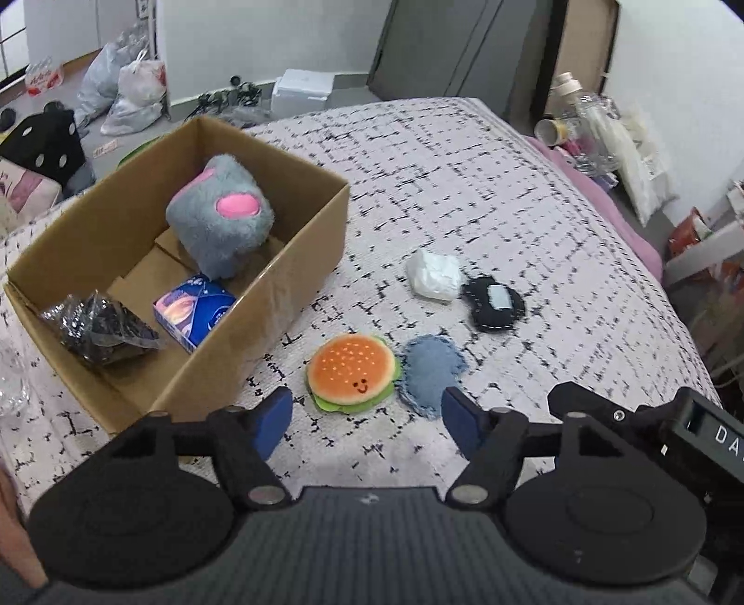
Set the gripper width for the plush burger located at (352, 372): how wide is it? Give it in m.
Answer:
0.061 meters
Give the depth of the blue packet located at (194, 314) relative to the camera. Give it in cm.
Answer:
21.2 centimeters
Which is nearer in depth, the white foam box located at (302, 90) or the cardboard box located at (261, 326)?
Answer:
the cardboard box
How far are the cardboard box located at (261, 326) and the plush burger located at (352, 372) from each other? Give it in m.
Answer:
0.064 meters
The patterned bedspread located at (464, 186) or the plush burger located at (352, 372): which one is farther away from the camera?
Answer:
the patterned bedspread
